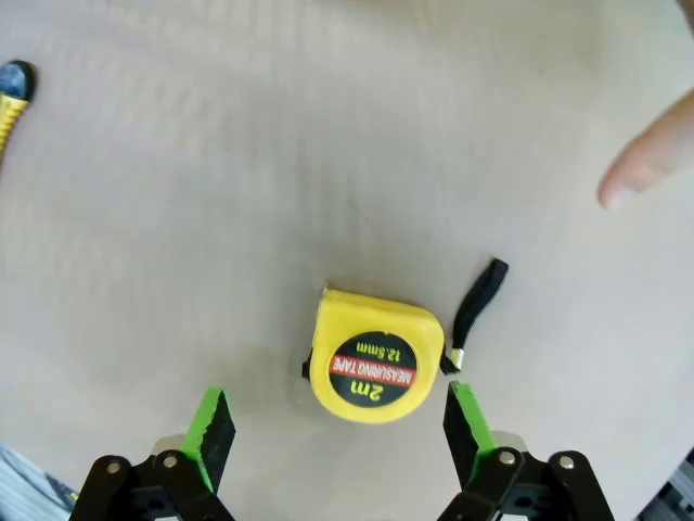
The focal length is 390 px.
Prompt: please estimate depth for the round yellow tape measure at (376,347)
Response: About 16.7 cm.

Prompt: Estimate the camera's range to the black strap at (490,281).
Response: It's roughly 18.0 cm from the lens.

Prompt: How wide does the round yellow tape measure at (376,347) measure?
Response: Maybe 5.7 cm.

